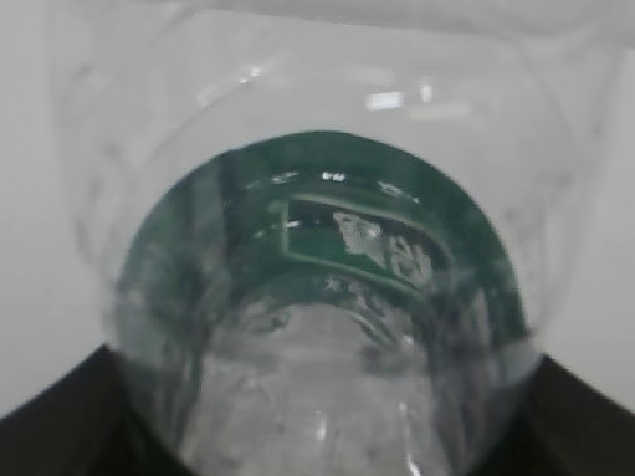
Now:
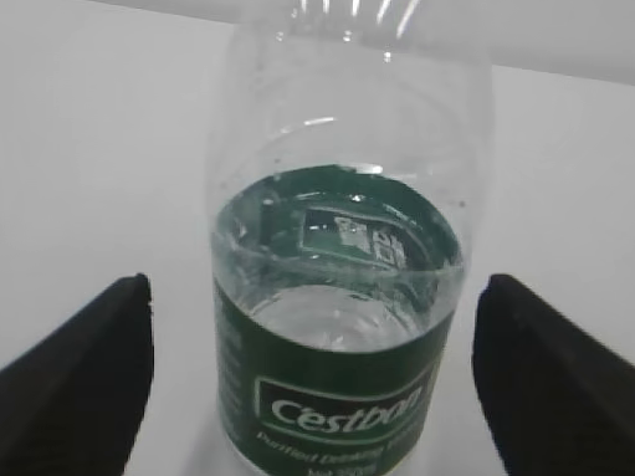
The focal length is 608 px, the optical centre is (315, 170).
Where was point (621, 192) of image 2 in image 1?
[600, 168]
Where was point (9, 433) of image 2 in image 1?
on the gripper
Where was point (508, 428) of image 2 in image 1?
on the gripper
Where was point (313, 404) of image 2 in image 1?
out of view
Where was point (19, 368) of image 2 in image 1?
on the gripper
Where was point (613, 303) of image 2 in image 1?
[601, 306]
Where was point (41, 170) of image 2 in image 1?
out of view
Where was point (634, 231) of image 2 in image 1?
[618, 214]
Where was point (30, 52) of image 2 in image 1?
out of view
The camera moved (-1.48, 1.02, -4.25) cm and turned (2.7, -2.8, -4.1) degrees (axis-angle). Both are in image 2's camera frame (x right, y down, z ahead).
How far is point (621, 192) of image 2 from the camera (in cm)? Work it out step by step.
Same point in image 1: (600, 168)
Lens distortion: small
Without the rotation = (600, 168) rotated by (-2.7, 2.8, 4.1) degrees = (636, 219)
Shift in y = 219 − 192 = 27 px
Pixels from centre = 219 − 170 = 49 px
Depth = (focal length × move down − pixels from centre × move ahead) ÷ shift = (608 × 1.02 − 49 × (-4.25)) ÷ 27 = (620.16 − (-208.25)) ÷ 27 = 828.41 ÷ 27 = 30.7 cm
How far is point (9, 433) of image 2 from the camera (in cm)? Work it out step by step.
Same point in image 1: it moves with the camera, so can't triangulate
Depth by eye ≈ 7.3 cm
